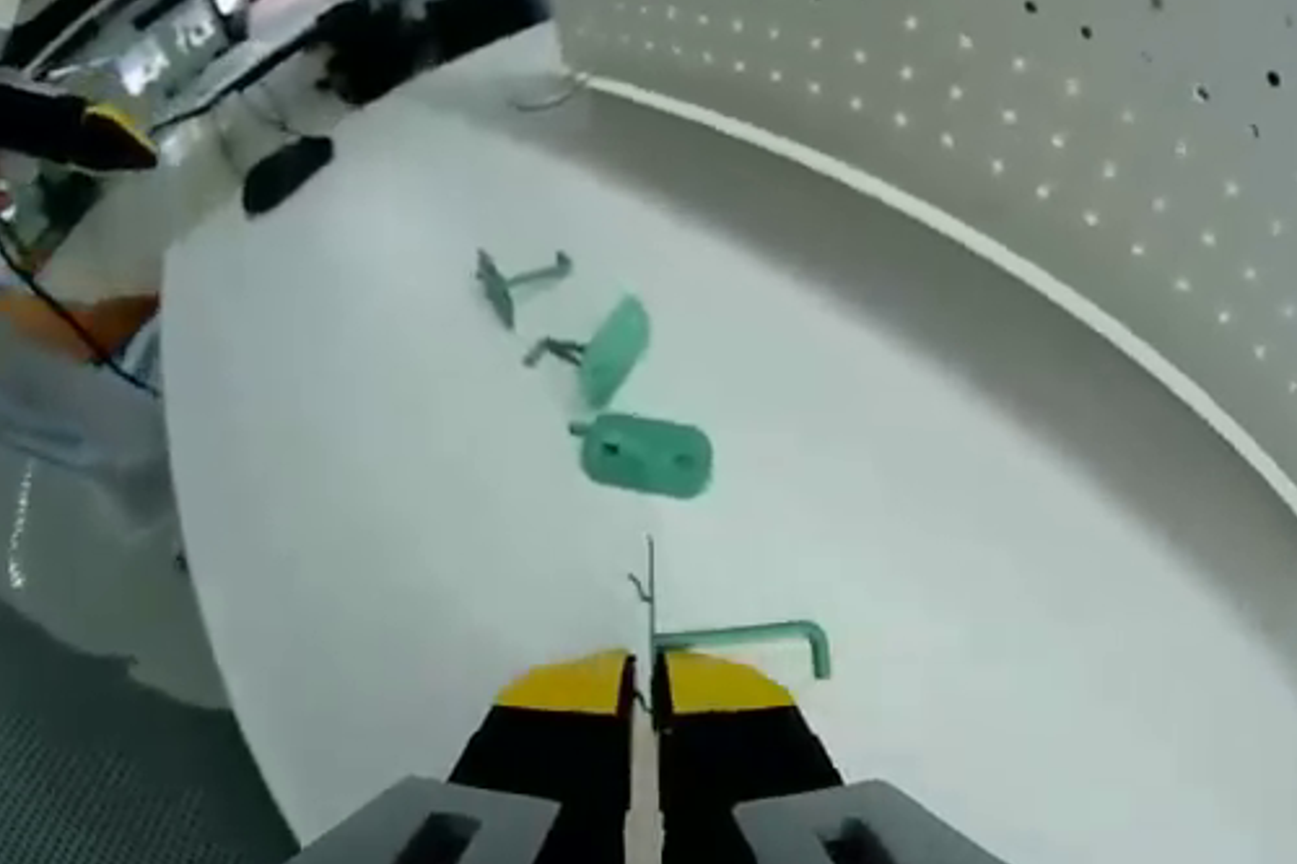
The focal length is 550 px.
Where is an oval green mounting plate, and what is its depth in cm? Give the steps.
Location: (636, 452)
Endpoints: (582, 443), (712, 467)
Apparent span = sqrt((712 - 582)**2 + (467 - 443)**2) = 132 px
Real span ~ 4.5 cm
Distance from the camera = focal length * real span / apparent span = 550 * 4.5 / 132 = 18.8 cm
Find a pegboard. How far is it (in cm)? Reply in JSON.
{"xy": [935, 24], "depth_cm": 17.0}
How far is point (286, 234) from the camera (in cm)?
33.8
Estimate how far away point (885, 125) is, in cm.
22.9
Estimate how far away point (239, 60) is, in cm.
48.8
